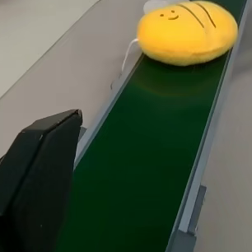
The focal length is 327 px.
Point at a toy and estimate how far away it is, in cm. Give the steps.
Location: (187, 34)
Opposite edges: (138, 22), (234, 42)
Span in pixels = √((234 − 138)² + (42 − 22)²) = 98 px
Physical span ≈ 9.3 cm
Distance from the camera = focal length × physical span / span in pixels = 327 × 9.3 / 98 = 31.0 cm
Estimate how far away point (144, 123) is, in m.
0.26
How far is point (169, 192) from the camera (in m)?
0.22
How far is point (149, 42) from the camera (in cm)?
29.2
